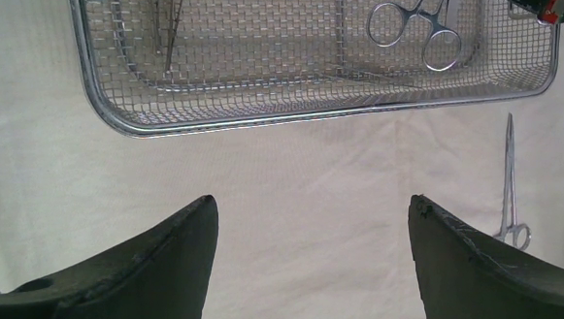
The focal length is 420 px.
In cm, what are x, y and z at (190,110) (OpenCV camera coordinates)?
(-5.8, -3.2, 27.4)

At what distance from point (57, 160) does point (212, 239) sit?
0.155 m

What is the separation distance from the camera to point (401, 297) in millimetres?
386

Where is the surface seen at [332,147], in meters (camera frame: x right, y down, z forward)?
(0.040, -0.009, 0.327)

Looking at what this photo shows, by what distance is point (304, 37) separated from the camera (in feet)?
0.990

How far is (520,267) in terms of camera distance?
0.079 m

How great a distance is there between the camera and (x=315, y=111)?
24.1cm

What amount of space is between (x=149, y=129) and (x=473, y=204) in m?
0.332

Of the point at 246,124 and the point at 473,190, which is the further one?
the point at 473,190

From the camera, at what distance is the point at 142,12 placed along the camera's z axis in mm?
256

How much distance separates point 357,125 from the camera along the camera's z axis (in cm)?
33.3

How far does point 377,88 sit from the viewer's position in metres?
0.334

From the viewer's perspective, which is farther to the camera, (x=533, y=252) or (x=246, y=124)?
(x=533, y=252)

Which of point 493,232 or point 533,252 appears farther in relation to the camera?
point 533,252

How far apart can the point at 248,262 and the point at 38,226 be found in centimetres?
13.8

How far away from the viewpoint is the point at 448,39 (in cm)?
35.8

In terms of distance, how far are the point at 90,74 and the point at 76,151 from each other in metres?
0.081

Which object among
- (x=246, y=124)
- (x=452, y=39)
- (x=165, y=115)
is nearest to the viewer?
(x=246, y=124)

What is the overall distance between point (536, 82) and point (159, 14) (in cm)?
29.7

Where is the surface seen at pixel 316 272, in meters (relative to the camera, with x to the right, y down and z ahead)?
(0.029, 0.093, 0.342)

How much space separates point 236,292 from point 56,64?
0.631 feet

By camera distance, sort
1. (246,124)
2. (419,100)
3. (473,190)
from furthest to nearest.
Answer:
(473,190) > (419,100) > (246,124)

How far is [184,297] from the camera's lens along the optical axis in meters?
0.115
